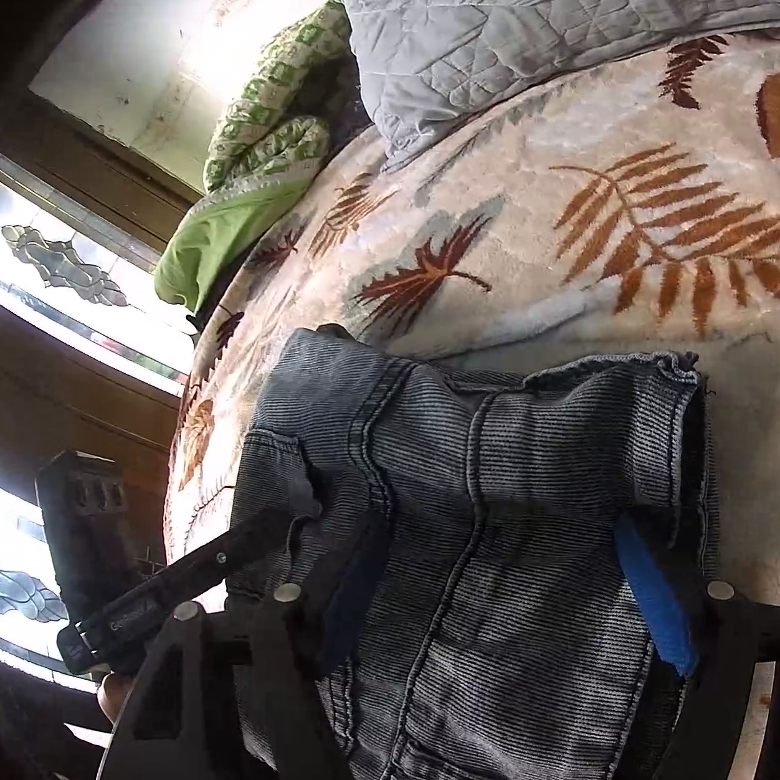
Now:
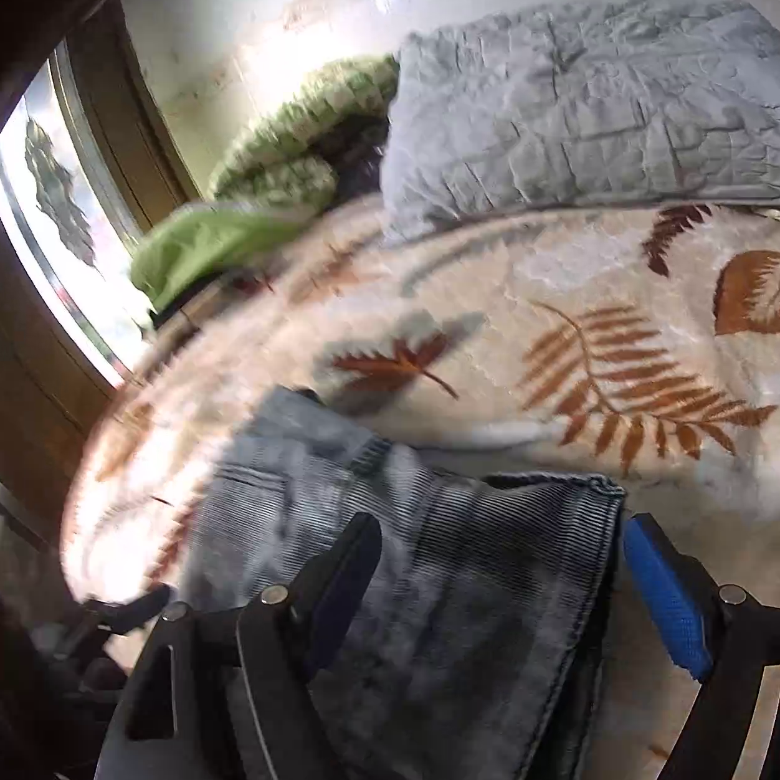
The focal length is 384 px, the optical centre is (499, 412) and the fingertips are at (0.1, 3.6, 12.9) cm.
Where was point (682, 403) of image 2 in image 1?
[753, 237]
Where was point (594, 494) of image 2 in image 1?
[659, 386]
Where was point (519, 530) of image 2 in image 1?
[575, 445]
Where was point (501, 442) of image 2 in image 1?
[546, 324]
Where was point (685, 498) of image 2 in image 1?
out of view
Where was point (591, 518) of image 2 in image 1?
[657, 421]
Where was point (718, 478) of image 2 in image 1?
out of view
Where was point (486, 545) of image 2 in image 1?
[540, 468]
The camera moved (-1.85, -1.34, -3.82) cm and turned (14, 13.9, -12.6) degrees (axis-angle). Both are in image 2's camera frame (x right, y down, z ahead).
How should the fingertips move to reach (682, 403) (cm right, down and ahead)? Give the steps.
In image 1: (753, 237)
Lens distortion: too large to triangulate
Depth by eye ~ 20.1 cm
Right of the camera ~ 10.4 cm
Down from the camera ~ -0.5 cm
From the fingertips = (right, down, depth) - fingertips = (10.4, -0.5, 20.1) - (0.1, 3.6, 12.9) = (10.3, -4.1, 7.2) cm
Between the fingers? no
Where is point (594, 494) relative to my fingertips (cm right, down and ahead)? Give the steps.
In image 1: (659, 386)
Lens distortion: too large to triangulate
Depth by eye ~ 13.8 cm
Right of the camera ~ 3.5 cm
Down from the camera ~ 3.1 cm
From the fingertips = (right, down, depth) - fingertips = (3.5, 3.1, 13.8) - (0.1, 3.6, 12.9) = (3.4, -0.5, 0.9) cm
Between the fingers? maybe
